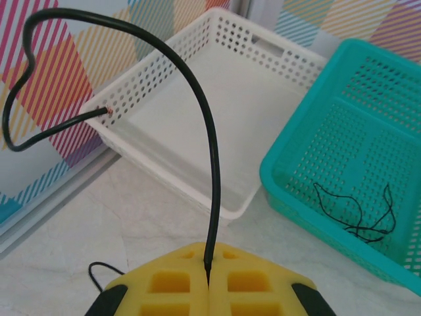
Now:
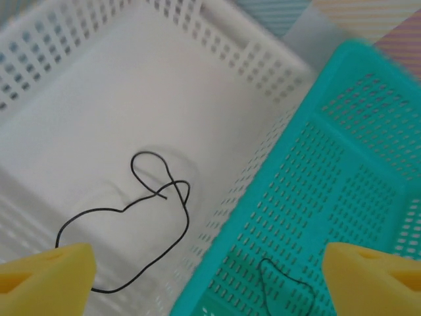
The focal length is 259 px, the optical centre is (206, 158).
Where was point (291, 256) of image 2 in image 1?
[337, 186]
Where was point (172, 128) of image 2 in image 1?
[239, 108]
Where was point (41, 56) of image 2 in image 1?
[165, 68]
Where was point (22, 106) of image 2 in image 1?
[151, 98]
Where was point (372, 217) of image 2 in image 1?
[401, 164]
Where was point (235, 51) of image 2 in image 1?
[275, 60]
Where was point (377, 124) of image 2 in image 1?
[385, 95]
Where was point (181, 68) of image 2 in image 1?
[241, 76]
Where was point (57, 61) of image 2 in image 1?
[170, 74]
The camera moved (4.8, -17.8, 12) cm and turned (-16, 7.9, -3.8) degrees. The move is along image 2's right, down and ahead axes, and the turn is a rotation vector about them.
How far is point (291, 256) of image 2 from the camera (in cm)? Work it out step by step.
In image 1: (337, 186)
Lens distortion: small
With the camera's turn undone = (337, 186) rotated by (16, -7.9, 3.8) degrees = (296, 121)
Parallax in y = 121 - 256 = -135 px
Pixels from centre = 121 - 158 = -37 px
Depth = (focal length * move down - pixels from centre * move ahead) / parallax = (259 * (-17.8) - (-37) * 12) / (-135) = (-4610.2 - (-444)) / (-135) = -4166.2 / (-135) = 30.9 cm
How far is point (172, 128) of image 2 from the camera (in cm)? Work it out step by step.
In image 1: (239, 108)
Lens distortion: small
With the camera's turn undone = (239, 108) rotated by (16, -7.9, 3.8) degrees = (210, 29)
Parallax in y = 29 - 128 = -99 px
Pixels from centre = 29 - 158 = -129 px
Depth = (focal length * move down - pixels from centre * move ahead) / parallax = (259 * (-17.8) - (-129) * 12) / (-99) = (-4610.2 - (-1548)) / (-99) = -3062.2 / (-99) = 30.9 cm
